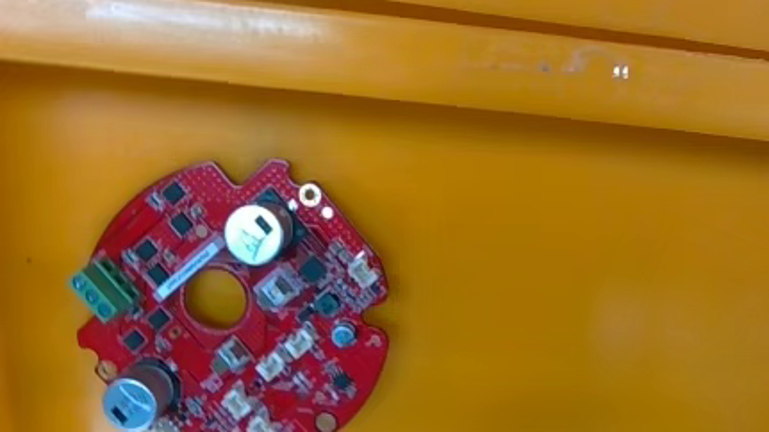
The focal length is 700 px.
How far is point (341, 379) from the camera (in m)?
0.214
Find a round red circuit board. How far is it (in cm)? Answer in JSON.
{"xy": [302, 354], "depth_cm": 20.8}
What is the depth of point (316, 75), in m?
0.134
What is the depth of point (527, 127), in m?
0.202
